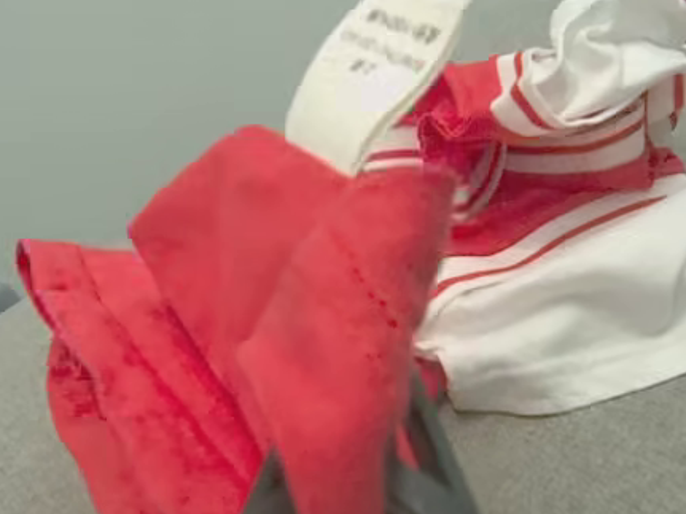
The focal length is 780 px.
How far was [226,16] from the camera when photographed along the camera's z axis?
0.828 m

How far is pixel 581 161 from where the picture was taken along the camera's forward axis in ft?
0.949

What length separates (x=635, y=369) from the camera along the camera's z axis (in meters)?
0.256

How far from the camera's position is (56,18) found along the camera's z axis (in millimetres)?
704

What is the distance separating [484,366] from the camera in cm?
24.8

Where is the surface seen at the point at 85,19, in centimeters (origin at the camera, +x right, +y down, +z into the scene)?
(-23.4, -21.6, 72.1)

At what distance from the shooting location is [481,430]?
24.7cm

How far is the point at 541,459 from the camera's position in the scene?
233mm

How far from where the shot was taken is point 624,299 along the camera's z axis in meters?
0.258

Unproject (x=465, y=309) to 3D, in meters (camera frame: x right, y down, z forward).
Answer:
(0.041, 0.017, 0.255)

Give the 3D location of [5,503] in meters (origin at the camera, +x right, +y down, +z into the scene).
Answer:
(-0.120, 0.088, 0.267)

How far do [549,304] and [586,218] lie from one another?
0.049 metres

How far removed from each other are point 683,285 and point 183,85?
642 mm

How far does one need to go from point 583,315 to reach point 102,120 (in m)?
0.604

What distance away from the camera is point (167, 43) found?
2.579 feet
